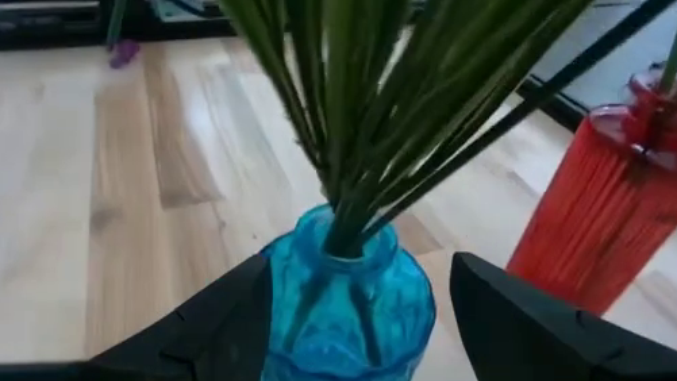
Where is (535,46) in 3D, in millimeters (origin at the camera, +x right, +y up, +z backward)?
(33, 24, -75)

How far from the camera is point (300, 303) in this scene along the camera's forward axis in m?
0.118

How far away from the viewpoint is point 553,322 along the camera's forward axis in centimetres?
7.0

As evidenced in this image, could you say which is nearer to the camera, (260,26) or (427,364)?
(260,26)

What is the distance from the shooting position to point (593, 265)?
200 millimetres

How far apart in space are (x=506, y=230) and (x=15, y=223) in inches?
12.30

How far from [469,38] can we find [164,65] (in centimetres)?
42.7

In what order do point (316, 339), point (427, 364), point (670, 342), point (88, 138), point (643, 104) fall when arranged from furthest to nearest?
1. point (88, 138)
2. point (670, 342)
3. point (427, 364)
4. point (643, 104)
5. point (316, 339)

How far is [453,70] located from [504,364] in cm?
5.4

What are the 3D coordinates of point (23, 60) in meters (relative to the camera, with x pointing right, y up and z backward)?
(-0.313, 0.130, -0.421)

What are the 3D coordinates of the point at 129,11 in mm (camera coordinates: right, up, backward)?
(-226, 193, -464)

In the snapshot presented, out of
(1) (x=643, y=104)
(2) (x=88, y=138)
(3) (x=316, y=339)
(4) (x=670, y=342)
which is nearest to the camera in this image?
(3) (x=316, y=339)

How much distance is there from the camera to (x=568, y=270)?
208 millimetres

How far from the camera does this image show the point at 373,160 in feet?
0.290

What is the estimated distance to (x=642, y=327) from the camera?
244 millimetres

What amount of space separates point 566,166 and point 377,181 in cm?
14.3

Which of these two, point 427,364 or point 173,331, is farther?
point 427,364

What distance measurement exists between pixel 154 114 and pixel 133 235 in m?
0.146

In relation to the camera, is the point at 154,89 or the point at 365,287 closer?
the point at 365,287

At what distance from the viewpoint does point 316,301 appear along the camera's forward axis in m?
0.117

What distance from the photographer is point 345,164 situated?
9.1cm

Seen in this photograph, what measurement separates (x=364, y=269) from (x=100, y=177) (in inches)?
9.89

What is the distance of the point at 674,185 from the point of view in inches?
6.70
